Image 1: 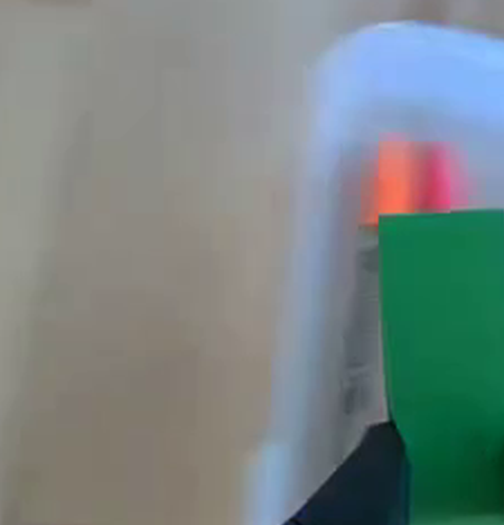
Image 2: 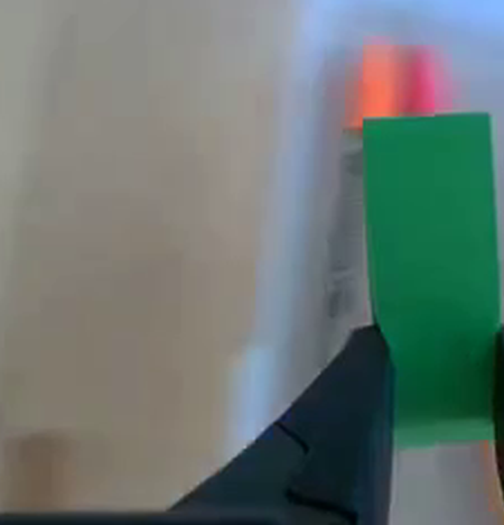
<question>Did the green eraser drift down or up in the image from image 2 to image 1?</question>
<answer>down</answer>
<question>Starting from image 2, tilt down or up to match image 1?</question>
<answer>up</answer>
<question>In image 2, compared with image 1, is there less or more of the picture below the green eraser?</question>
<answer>more</answer>
